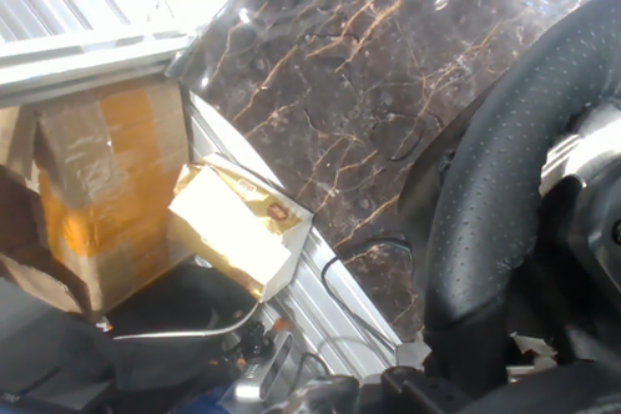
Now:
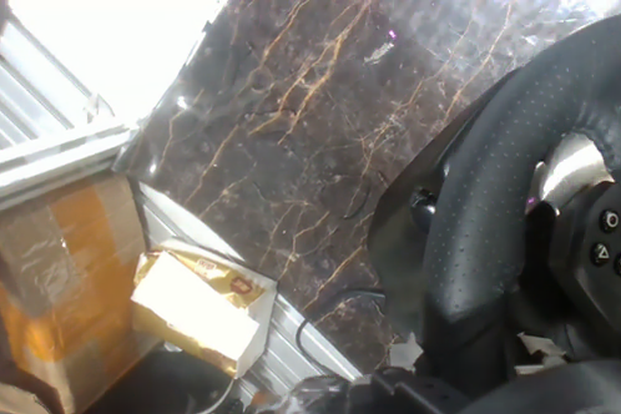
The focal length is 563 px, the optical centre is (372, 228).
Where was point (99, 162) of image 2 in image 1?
[152, 64]
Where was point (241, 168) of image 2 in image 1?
[294, 92]
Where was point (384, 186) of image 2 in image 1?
[438, 132]
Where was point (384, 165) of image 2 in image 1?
[443, 109]
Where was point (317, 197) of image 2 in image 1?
[367, 134]
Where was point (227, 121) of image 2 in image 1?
[287, 40]
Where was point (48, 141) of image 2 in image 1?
[103, 34]
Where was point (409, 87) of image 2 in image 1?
[484, 28]
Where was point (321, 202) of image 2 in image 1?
[370, 140]
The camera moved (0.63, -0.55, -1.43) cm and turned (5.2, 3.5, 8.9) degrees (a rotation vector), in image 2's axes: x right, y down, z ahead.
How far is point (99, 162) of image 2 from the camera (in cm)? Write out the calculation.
Same point in image 1: (152, 64)
Lens distortion: small
Corrected for the turn = (152, 64) rotated by (-5.2, -3.5, -8.9) degrees = (97, 153)
Parallax in y = 153 - 162 = -9 px, too small to triangulate
Depth by eye ≈ 48.2 cm
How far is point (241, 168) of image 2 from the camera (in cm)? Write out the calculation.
Same point in image 1: (294, 92)
Lens distortion: small
Corrected for the turn = (294, 92) rotated by (-5.2, -3.5, -8.9) degrees = (244, 160)
Parallax in y = 160 - 168 = -8 px, too small to triangulate
Depth by eye ≈ 49.7 cm
